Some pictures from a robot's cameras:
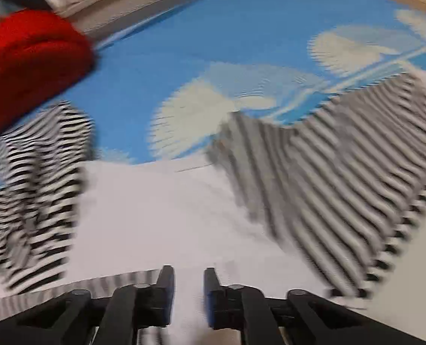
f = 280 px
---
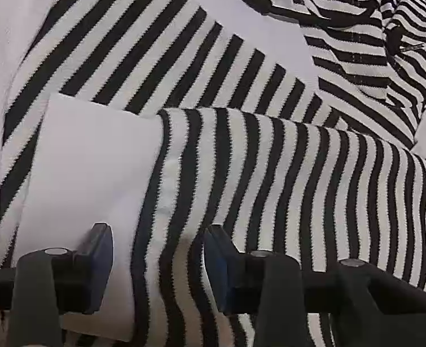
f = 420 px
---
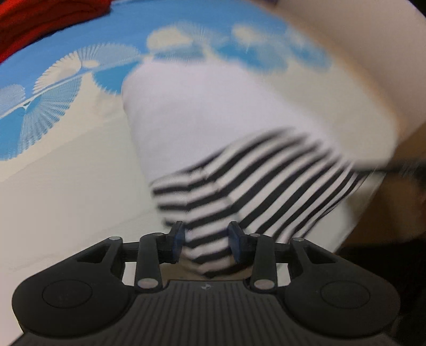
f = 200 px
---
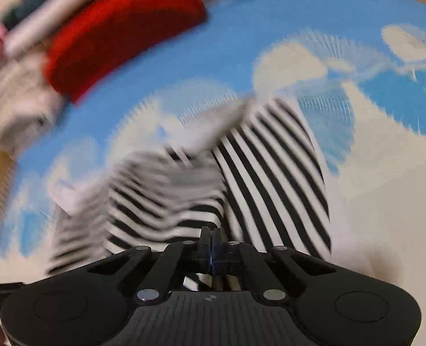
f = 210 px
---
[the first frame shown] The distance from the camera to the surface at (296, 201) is 23.9 cm.
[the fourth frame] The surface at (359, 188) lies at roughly 18.5 cm from the camera.
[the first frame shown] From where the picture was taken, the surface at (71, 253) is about 26.8 cm away.
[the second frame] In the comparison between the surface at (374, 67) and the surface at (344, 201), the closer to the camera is the surface at (344, 201).
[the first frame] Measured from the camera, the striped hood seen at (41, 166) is 38.0 cm away.
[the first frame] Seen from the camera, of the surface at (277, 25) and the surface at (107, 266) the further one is the surface at (277, 25).
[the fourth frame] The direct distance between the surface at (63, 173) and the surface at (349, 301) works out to 59.6 cm.
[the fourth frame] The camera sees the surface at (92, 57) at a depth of 51.8 cm.
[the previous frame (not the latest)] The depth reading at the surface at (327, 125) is 36.0 cm.
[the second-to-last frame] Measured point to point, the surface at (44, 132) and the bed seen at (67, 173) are 11.1 cm apart.
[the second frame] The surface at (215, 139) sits 19.8 cm from the camera.
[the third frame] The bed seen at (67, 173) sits 22.2 cm from the camera.
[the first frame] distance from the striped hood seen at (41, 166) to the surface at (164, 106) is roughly 21.4 cm
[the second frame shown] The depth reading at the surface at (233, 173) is 20.1 cm.
